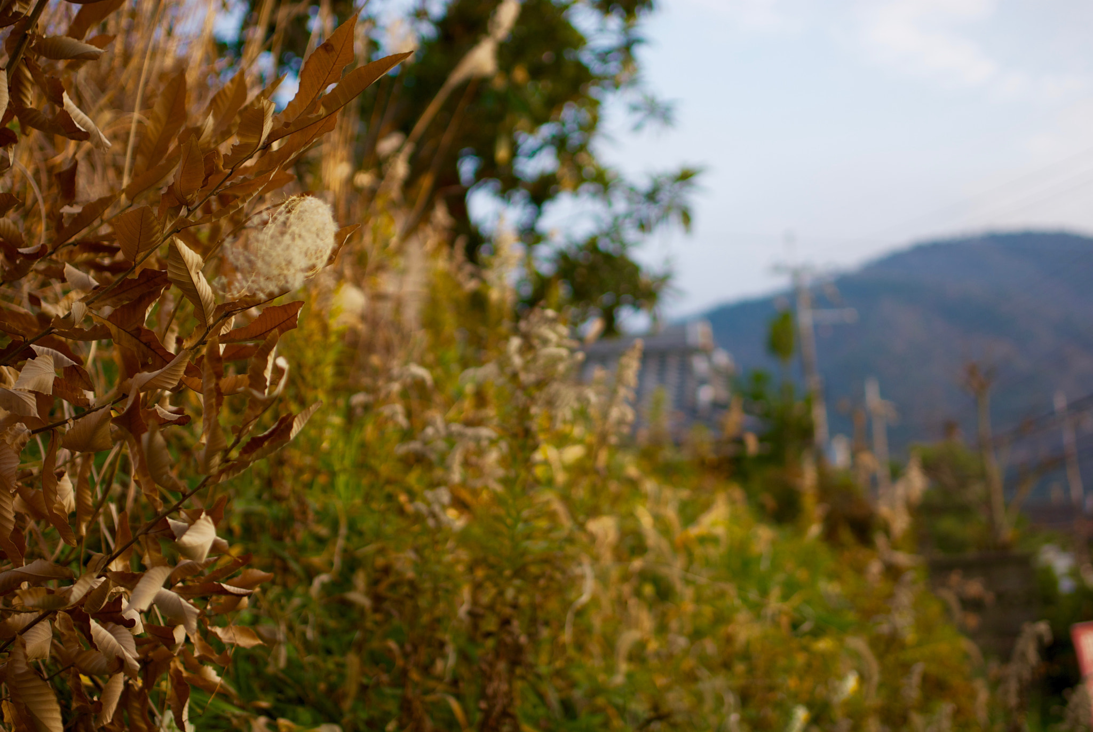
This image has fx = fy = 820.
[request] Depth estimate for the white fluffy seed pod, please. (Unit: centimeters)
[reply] Around 62.9 centimeters.
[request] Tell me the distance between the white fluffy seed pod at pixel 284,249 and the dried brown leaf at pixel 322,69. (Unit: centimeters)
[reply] Around 13.6 centimeters.
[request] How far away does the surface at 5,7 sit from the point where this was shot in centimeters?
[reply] Around 57.7 centimeters.
